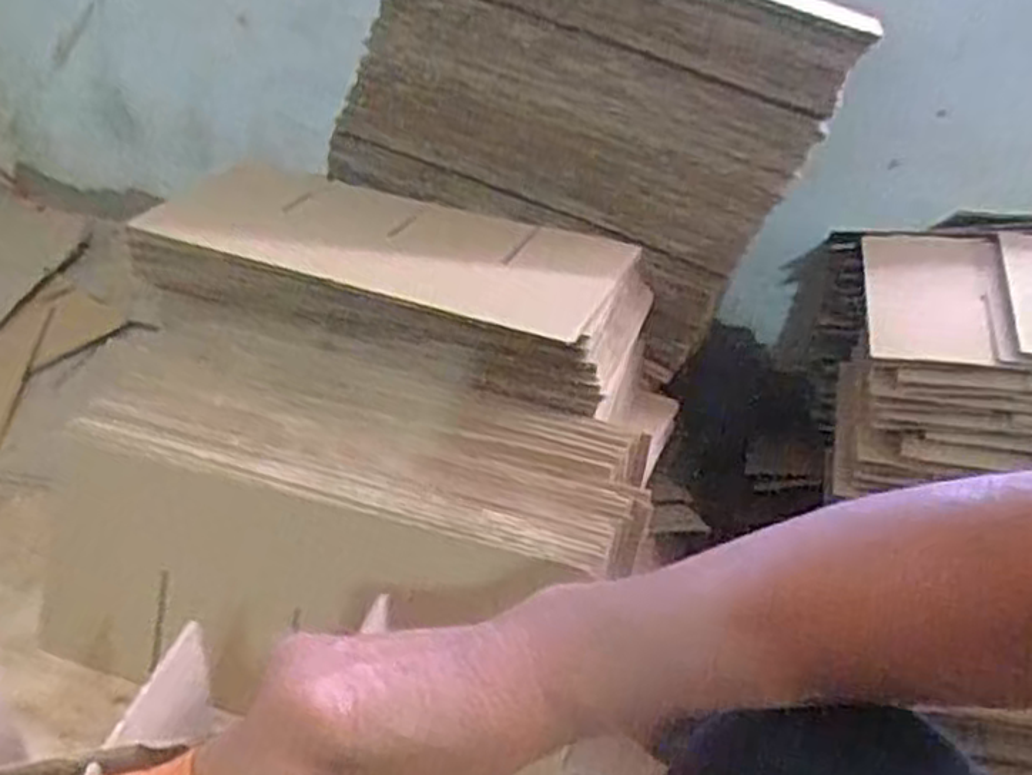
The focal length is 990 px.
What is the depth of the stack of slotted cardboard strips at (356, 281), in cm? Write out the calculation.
Opposite edges: (130, 221), (632, 357)
Physical size ≈ 35.6 cm
Size in the image = √((632 - 130)² + (357 - 221)²) = 520 px
Depth = focal length · physical size / size in the image = 990 · 35.6 / 520 = 67.8 cm
